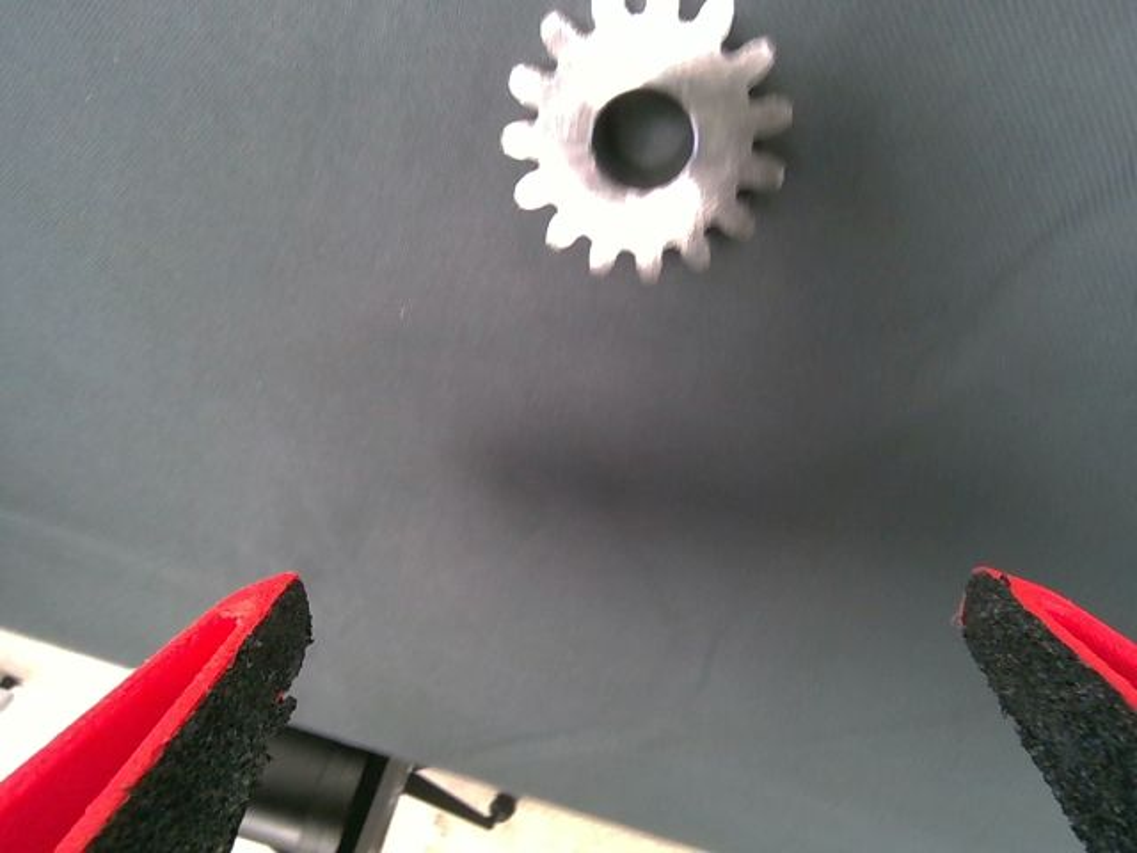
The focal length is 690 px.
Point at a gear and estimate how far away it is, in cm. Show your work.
Position in the image: (658, 52)
Edge pixels: (501, 141), (754, 141)
Span in pixels = 754 - 501 = 253 px
Real span ≈ 3.6 cm
Distance = focal length · real span / span in pixels = 690 · 3.6 / 253 = 9.8 cm
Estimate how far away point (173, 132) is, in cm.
12.8
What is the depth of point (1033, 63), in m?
0.105
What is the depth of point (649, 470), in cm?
15.3
